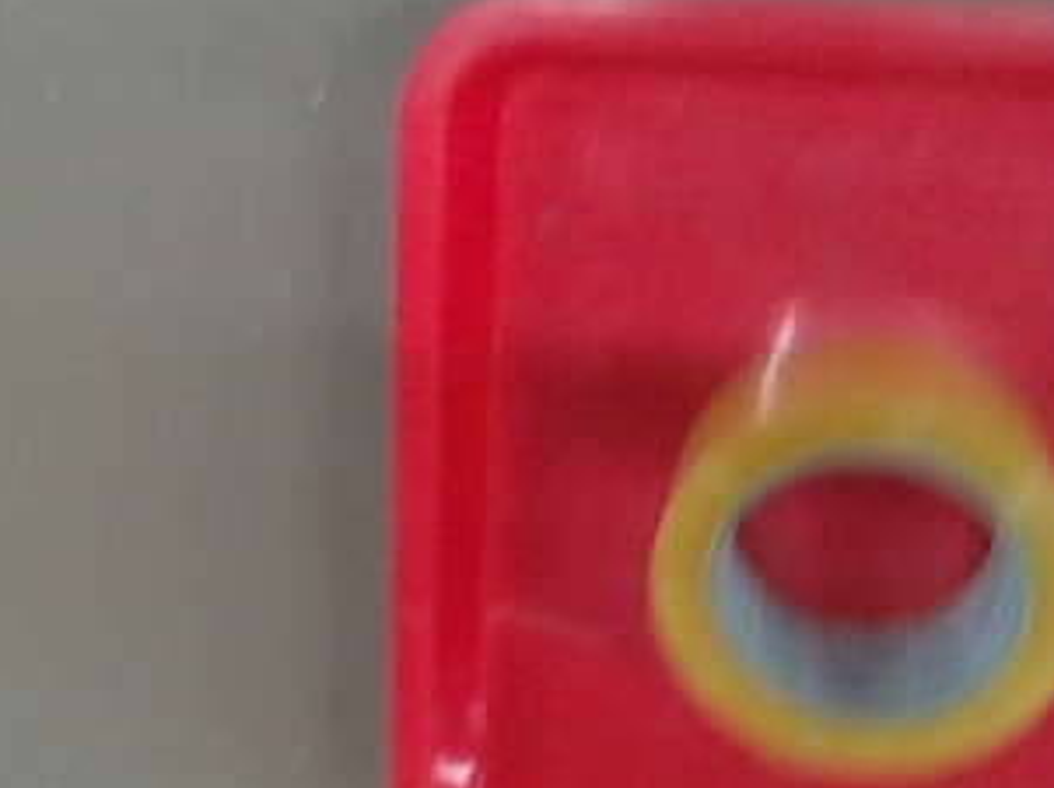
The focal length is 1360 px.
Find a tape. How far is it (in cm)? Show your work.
Pixel: (922, 691)
Endpoints: (871, 341), (871, 779)
Apparent span = 779 − 341 = 438 px
True span ≈ 12.1 cm
Depth = focal length × true span / apparent span = 1360 × 12.1 / 438 = 37.6 cm
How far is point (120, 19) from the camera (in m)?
0.414
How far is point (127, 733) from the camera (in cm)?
51.5
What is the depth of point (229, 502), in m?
0.465
